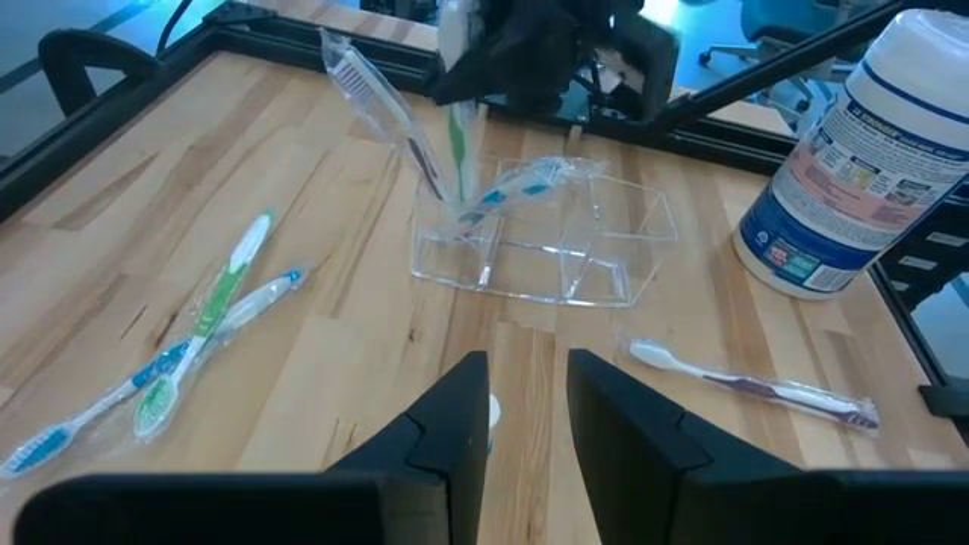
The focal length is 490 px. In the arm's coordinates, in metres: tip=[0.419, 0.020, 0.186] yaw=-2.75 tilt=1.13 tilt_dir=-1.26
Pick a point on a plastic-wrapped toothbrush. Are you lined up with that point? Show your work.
Plastic-wrapped toothbrush: pixel (49, 444)
Where the gripper would land if it went straight down: below the image
Offset right in the image: about -0.207 m
Offset up in the image: about 0.047 m
Image right, in the arm's axes = (cos(yaw), sin(yaw)) = (cos(-2.75), sin(-2.75)) = (-0.924, -0.382)
Image up, in the arm's axes = (-sin(yaw), cos(yaw)) = (0.382, -0.924)
Move = offset right * image right + offset up * image up = -0.207 * (-0.924, -0.382) + 0.047 * (0.382, -0.924) = (0.209, 0.036) m
New position = tip + move = (0.419, 0.020) + (0.209, 0.036) = (0.628, 0.056) m
Distance to move = sqrt(0.209^2 + 0.036^2) = 0.212 m
Lined up (within 0.02 m)? 0.212 >= 0.02, so no
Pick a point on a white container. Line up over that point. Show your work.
White container: pixel (875, 165)
Where the gripper would land if it went straight down: below the image
Offset right in the image: about 0.276 m
Offset up in the image: about 0.233 m
Image right, in the arm's axes = (cos(yaw), sin(yaw)) = (cos(-2.75), sin(-2.75)) = (-0.924, -0.382)
Image up, in the arm's axes = (-sin(yaw), cos(yaw)) = (0.382, -0.924)
Move = offset right * image right + offset up * image up = 0.276 * (-0.924, -0.382) + 0.233 * (0.382, -0.924) = (-0.166, -0.321) m
New position = tip + move = (0.419, 0.020) + (-0.166, -0.321) = (0.253, -0.301) m
Distance to move = sqrt((-0.166)^2 + (-0.321)^2) = 0.361 m
Lined up already (within 0.02 m)? 0.361 >= 0.02, so no
